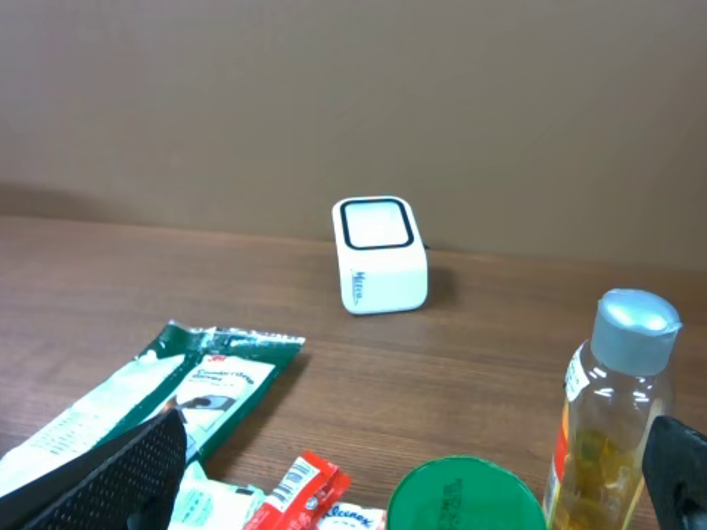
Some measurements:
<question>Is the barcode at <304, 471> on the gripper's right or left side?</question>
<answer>Left.</answer>
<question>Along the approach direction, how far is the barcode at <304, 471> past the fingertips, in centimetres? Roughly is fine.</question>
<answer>12 cm.</answer>
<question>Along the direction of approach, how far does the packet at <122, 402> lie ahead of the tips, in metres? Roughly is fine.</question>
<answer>0.20 m.</answer>
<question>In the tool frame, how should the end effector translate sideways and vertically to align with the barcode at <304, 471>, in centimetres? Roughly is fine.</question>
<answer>Left 6 cm, then down 14 cm.</answer>
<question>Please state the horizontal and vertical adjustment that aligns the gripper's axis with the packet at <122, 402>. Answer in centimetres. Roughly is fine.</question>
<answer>Left 22 cm, then down 17 cm.</answer>
